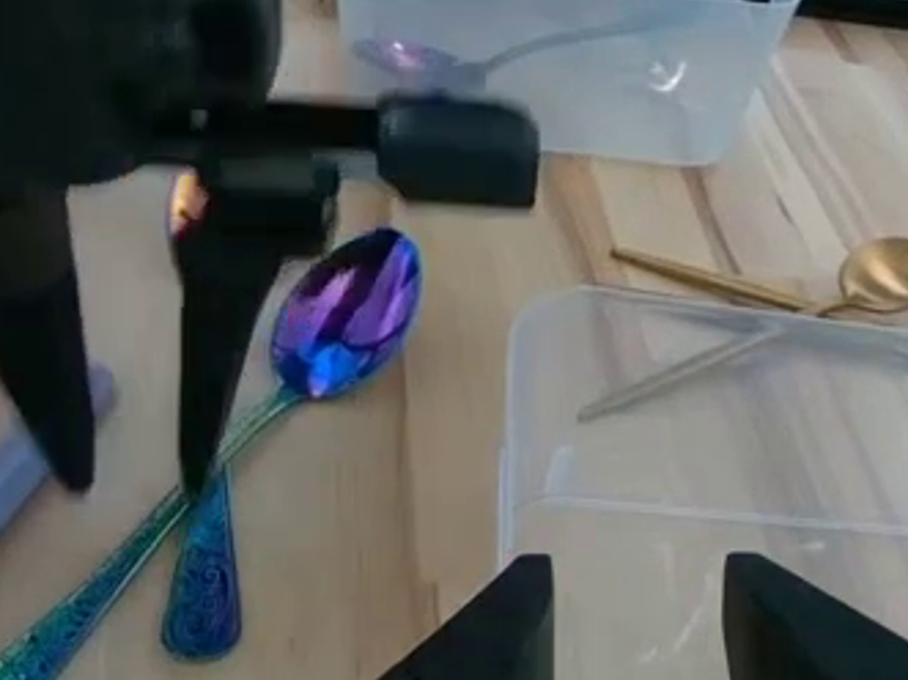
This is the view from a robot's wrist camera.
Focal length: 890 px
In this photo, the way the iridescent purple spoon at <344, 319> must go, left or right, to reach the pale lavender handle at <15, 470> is left.
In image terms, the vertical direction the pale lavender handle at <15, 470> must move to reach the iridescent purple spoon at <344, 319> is up.
